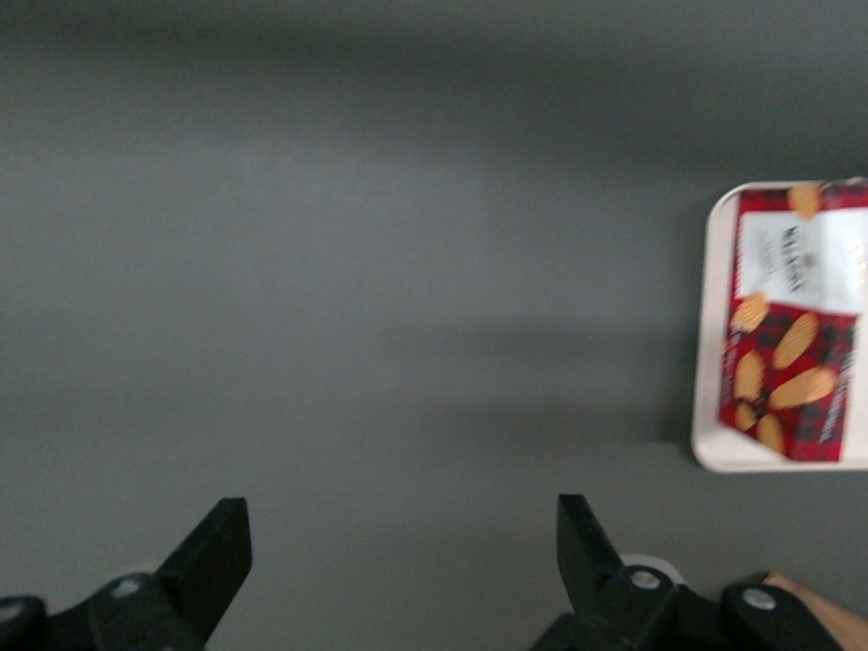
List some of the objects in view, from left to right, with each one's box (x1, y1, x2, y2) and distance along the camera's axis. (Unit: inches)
1. white tray: [692, 182, 868, 473]; 19.7 in
2. red snack packet: [717, 183, 868, 462]; 15.9 in

